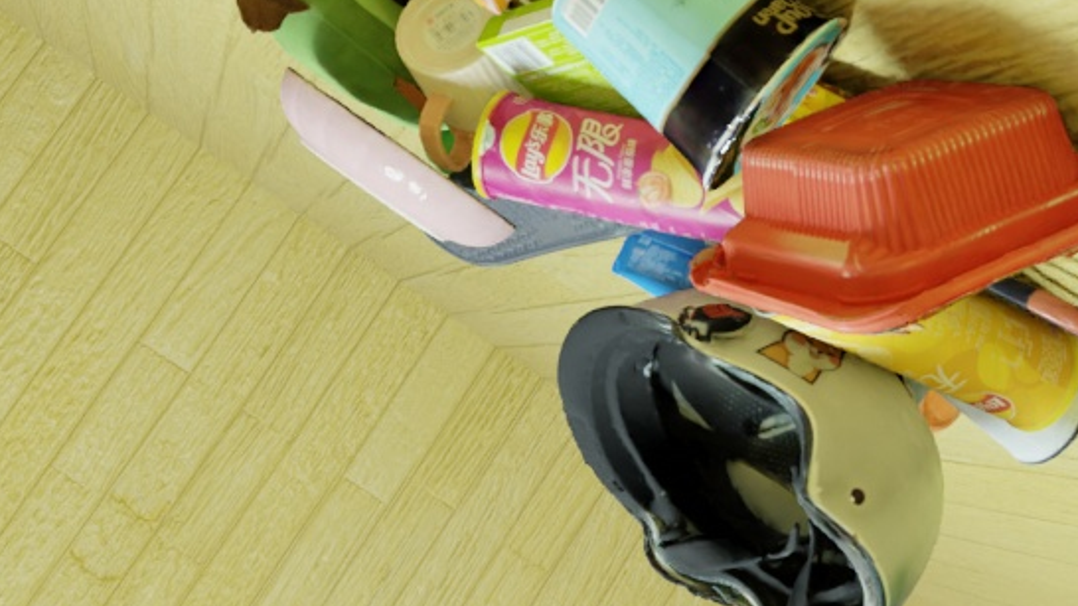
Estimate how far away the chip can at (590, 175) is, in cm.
114.6
